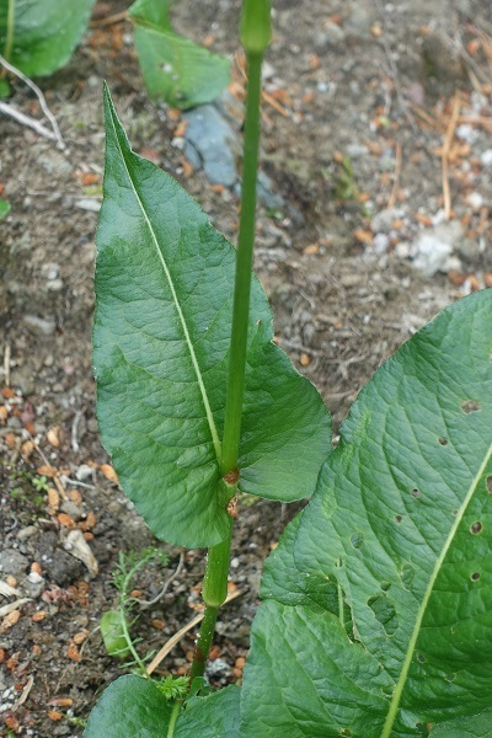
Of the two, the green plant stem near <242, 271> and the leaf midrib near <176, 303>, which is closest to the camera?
Pretty sure it's the green plant stem.
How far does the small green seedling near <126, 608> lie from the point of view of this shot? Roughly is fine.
It's about 46 centimeters away.
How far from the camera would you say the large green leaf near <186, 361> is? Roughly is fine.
About 42 centimeters from the camera.
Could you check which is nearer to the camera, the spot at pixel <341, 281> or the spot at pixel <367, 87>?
I'd say the spot at pixel <341, 281>.
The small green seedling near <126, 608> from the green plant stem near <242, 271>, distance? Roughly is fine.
That's roughly 16 centimeters.
